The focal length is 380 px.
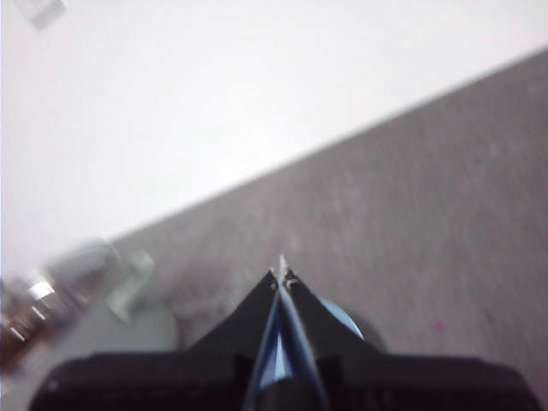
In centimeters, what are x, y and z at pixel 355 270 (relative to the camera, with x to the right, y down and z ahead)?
(8.1, 7.1, 41.5)

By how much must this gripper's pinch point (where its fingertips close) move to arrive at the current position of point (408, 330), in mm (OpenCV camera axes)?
(105, 78, 185)

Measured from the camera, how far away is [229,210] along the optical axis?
0.763 metres

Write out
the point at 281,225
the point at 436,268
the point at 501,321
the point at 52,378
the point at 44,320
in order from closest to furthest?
the point at 52,378
the point at 501,321
the point at 436,268
the point at 44,320
the point at 281,225

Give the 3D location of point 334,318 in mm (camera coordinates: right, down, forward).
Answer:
(13, 28, 95)

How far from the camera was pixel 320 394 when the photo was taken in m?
0.071

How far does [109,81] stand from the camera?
31.59 inches

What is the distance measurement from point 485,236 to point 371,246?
4.63 inches

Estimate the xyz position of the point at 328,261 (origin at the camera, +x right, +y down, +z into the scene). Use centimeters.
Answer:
(5.6, 6.8, 45.4)

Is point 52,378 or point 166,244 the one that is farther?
point 166,244

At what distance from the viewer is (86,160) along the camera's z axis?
908mm

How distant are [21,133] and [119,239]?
1.068ft

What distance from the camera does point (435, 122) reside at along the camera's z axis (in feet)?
2.078

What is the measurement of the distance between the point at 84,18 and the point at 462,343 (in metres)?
0.827

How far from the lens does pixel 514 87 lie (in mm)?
601

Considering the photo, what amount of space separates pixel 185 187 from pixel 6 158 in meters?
0.442

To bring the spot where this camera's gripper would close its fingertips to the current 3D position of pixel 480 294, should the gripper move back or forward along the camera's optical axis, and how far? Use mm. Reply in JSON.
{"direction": "forward", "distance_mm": 179}

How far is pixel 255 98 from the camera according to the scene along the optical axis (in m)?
0.781

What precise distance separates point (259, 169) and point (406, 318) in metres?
0.579

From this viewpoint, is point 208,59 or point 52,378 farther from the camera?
point 208,59

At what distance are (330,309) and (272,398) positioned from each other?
27.6 centimetres

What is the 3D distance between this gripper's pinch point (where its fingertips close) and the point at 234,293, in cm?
37.8

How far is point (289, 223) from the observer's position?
588mm

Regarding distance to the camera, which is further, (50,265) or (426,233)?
(50,265)

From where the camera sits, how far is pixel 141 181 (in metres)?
0.916

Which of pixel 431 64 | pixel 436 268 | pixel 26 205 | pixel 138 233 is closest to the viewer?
pixel 436 268

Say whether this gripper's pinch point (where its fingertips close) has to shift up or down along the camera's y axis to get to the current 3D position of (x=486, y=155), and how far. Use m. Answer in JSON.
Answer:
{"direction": "up", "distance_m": 0.086}
